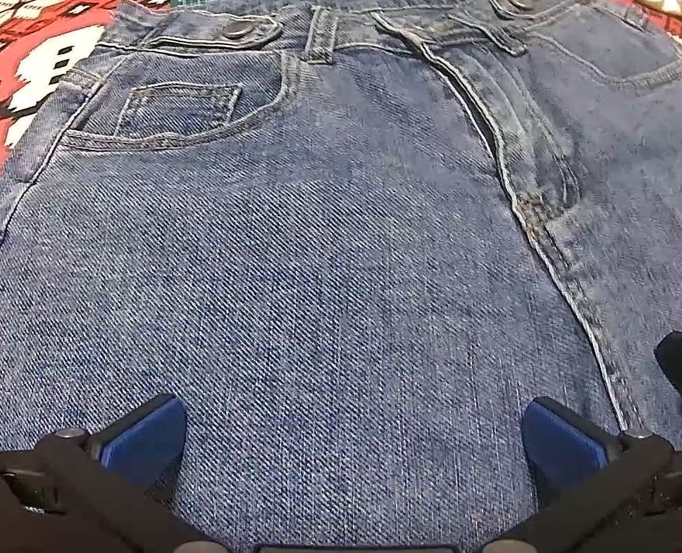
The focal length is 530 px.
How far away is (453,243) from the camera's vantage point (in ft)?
0.568

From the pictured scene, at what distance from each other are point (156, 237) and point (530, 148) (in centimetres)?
14.6

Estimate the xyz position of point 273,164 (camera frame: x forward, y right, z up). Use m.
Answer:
(0.193, -0.026, 0.042)

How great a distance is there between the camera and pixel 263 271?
0.552ft

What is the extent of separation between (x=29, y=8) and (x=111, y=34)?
152 millimetres

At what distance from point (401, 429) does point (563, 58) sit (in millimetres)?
209

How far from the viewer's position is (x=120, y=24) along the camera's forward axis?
260mm

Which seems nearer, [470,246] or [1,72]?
[470,246]

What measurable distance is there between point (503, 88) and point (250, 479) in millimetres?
190

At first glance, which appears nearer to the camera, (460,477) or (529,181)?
(460,477)

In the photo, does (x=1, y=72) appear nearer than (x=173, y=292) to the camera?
No

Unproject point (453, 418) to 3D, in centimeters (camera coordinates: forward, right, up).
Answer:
(14.3, 3.2, -4.0)

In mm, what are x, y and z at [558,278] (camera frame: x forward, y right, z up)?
(163, 71, -1)

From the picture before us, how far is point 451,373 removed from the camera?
0.491 ft

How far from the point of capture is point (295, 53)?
0.765ft

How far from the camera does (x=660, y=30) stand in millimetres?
274

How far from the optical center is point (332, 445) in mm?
139

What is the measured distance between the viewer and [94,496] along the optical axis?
67mm

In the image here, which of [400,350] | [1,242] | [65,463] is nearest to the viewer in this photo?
[65,463]

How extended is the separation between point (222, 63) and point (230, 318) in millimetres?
137

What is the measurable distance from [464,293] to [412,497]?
0.215ft

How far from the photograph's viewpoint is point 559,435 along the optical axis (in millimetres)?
110

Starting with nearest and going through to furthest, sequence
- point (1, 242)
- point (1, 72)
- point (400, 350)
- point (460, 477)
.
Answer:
point (460, 477), point (400, 350), point (1, 242), point (1, 72)
